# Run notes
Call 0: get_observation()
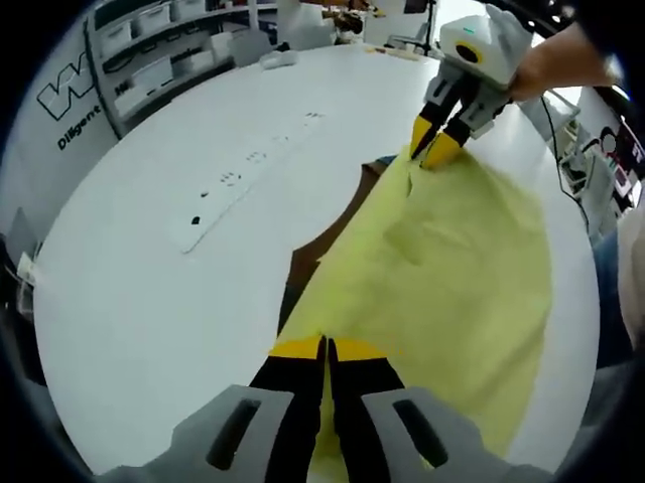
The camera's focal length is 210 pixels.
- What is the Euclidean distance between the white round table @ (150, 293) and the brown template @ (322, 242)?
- 0.161 m
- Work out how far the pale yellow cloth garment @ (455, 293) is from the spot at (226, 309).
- 0.167 m
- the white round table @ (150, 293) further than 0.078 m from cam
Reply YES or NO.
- YES
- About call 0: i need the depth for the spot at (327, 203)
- 0.186 m
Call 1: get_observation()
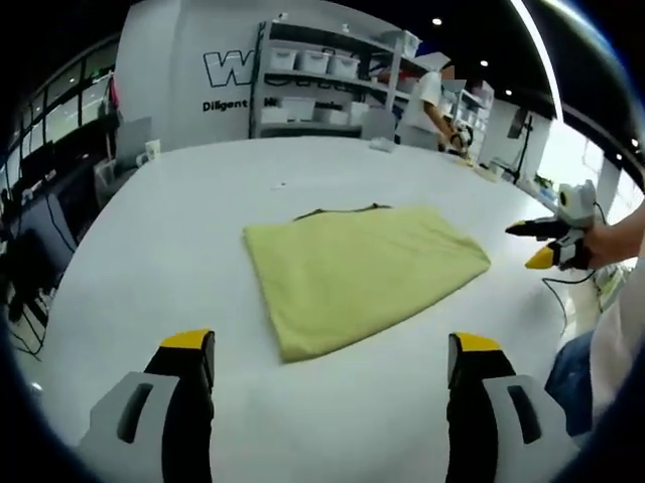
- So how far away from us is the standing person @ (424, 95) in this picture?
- 1.138 m
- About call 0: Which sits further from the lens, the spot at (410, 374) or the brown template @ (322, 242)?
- the brown template @ (322, 242)
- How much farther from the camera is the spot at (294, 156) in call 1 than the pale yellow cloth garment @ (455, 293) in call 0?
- 0.522 m
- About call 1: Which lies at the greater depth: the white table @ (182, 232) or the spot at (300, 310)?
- the white table @ (182, 232)
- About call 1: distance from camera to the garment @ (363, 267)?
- 0.267 m
